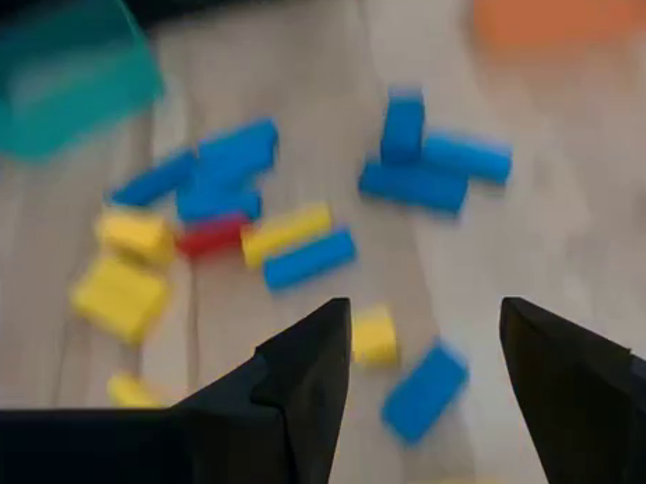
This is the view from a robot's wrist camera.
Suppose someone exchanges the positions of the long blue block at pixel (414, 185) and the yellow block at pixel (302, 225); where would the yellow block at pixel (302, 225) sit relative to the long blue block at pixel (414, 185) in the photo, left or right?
right

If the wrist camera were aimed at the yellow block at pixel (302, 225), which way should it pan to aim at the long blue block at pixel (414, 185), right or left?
right

